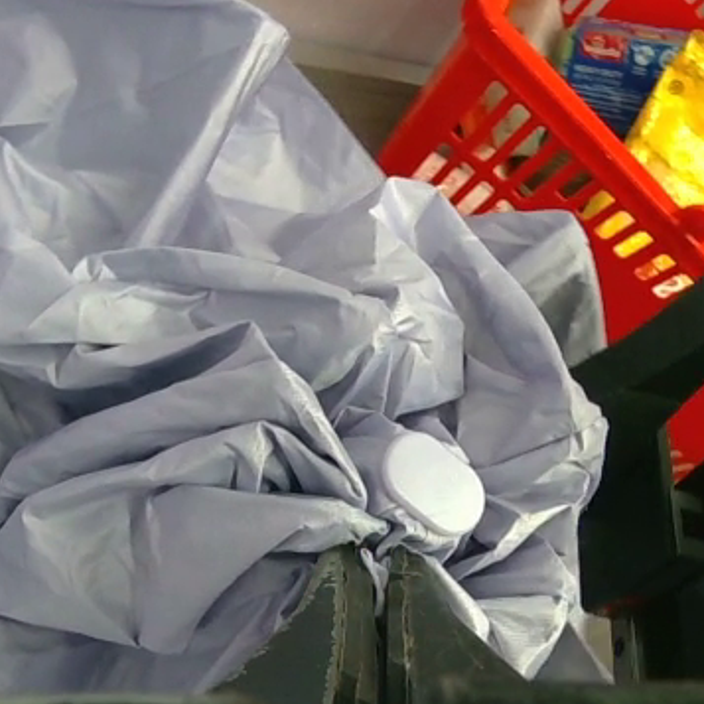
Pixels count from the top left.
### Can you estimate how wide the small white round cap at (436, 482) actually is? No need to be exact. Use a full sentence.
The width across the small white round cap at (436, 482) works out to 2 cm.

